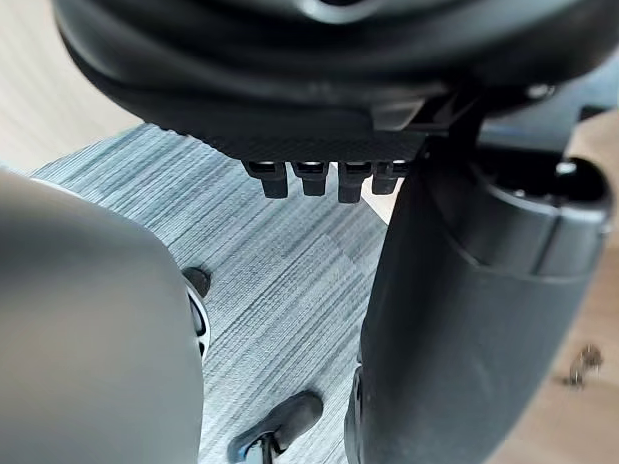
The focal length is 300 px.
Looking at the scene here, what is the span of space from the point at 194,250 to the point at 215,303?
0.106 meters

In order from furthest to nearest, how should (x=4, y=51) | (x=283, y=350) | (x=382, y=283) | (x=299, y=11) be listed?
(x=283, y=350) → (x=4, y=51) → (x=382, y=283) → (x=299, y=11)

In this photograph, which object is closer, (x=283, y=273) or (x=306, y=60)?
(x=306, y=60)

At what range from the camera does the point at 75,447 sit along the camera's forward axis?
64 millimetres

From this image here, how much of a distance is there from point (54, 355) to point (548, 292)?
3.50 inches

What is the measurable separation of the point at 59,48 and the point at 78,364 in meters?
0.408

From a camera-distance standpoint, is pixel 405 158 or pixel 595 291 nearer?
pixel 405 158

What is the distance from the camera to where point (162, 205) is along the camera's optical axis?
0.568m

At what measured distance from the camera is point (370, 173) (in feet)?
0.355

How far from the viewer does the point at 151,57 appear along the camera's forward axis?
0.045 m

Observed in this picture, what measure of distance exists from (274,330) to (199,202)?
0.284 m

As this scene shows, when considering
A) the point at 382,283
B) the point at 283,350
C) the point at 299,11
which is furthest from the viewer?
the point at 283,350

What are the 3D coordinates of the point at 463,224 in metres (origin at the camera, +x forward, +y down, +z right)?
(0.042, -0.001, 0.022)

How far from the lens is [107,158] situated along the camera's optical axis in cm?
55.9

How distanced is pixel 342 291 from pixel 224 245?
25.5cm

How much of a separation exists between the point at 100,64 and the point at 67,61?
42.0cm

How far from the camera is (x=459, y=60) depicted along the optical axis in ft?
0.132

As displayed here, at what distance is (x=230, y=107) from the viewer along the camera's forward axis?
0.051 m

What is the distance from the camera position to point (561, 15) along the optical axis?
0.118 feet

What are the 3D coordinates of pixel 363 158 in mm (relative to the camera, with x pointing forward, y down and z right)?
(71, -17, 13)

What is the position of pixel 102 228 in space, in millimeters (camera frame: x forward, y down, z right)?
(82, -1, -54)

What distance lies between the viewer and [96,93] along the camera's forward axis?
0.419m

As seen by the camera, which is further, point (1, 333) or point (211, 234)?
point (211, 234)
